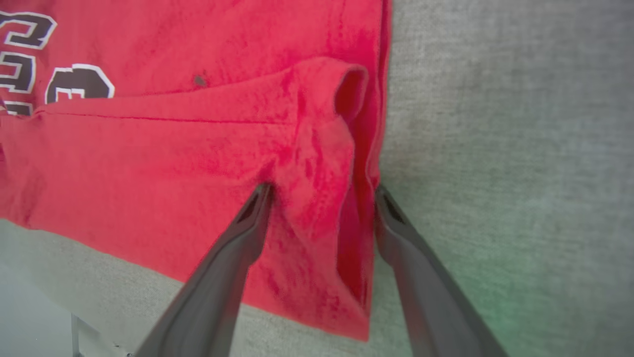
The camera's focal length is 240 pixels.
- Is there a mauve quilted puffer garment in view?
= no
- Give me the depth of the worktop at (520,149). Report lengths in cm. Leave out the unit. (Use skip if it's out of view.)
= 7.2
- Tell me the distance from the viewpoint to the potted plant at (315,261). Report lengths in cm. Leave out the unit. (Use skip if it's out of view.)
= skip
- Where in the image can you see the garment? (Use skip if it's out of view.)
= (149,164)
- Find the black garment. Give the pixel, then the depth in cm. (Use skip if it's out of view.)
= skip
